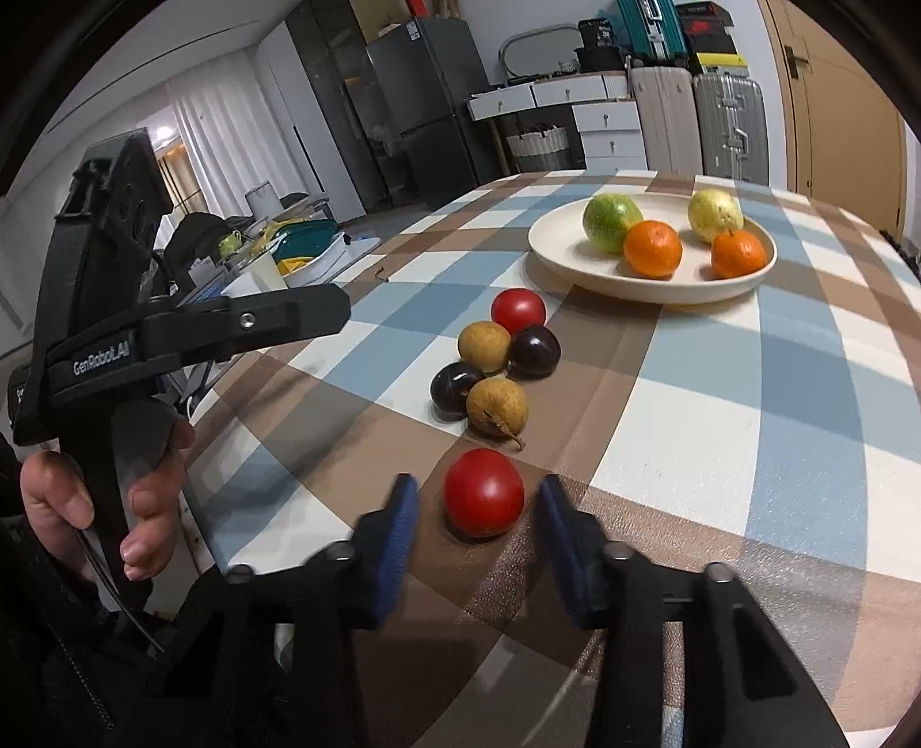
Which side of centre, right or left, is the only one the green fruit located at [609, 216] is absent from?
Left
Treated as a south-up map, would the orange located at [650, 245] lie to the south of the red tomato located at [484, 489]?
Yes
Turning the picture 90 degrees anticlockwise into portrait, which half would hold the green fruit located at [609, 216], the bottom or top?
Top
